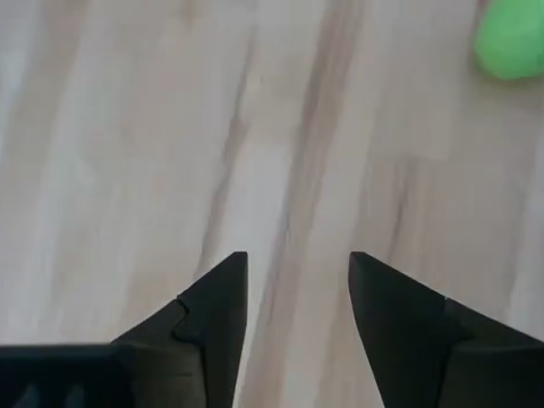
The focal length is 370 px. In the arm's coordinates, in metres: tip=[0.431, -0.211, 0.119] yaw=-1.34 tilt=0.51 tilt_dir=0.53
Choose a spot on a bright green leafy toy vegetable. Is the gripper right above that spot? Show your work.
Bright green leafy toy vegetable: pixel (533, 33)
Going straight down, the gripper lands at: (318, 264)
Offset right in the image ≈ 0.114 m
Offset up in the image ≈ 0.116 m
Image right, in the arm's axes = (cos(yaw), sin(yaw)) = (cos(-1.34), sin(-1.34)) = (0.229, -0.973)
Image up, in the arm's axes = (-sin(yaw), cos(yaw)) = (0.973, 0.229)
Move = offset right * image right + offset up * image up = 0.114 * (0.229, -0.973) + 0.116 * (0.973, 0.229) = (0.139, -0.084) m
Target = tip + move = (0.431, -0.211) + (0.139, -0.084) = (0.570, -0.295) m
Distance to move = sqrt(0.139^2 + (-0.084)^2) = 0.162 m
Lined up (within 0.02 m)? 0.162 >= 0.02, so no
